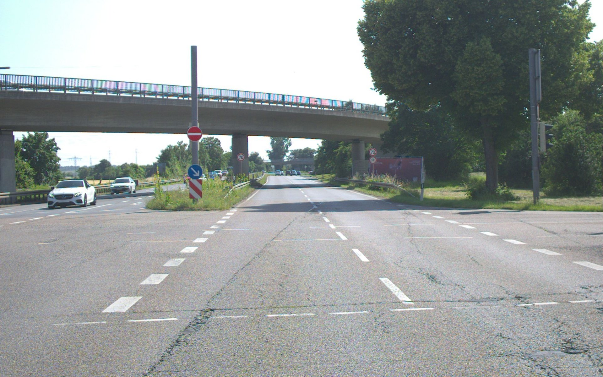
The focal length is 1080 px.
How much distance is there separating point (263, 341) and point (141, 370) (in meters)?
1.62

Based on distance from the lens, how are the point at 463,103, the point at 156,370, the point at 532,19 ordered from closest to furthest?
1. the point at 156,370
2. the point at 532,19
3. the point at 463,103

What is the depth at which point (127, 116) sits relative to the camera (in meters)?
79.4

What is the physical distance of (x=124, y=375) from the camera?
802cm

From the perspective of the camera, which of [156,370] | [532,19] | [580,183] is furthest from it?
[580,183]

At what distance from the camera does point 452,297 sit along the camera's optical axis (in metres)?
13.0

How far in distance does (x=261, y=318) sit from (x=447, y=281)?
15.0 feet

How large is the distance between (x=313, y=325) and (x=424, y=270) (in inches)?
247

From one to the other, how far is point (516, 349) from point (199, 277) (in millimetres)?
7071

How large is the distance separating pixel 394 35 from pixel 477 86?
4.82 m

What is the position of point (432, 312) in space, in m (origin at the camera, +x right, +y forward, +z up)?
(1.44, 11.65, -1.37)

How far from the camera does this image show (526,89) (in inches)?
2049

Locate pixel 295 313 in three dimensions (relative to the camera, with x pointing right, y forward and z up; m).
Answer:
(-0.05, 11.62, -1.38)

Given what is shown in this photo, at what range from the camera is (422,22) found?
52.1m

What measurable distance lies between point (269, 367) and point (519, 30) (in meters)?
43.5

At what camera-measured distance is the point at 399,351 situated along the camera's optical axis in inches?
357

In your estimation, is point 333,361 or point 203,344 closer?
point 333,361

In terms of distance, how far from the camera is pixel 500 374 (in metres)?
8.13

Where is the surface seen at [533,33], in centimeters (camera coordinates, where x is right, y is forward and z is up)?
(1084, 4982, 697)

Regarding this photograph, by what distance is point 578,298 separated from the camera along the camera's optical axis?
41.9 ft

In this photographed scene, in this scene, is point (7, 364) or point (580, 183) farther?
point (580, 183)

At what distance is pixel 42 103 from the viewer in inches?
2780

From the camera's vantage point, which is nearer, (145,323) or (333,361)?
(333,361)
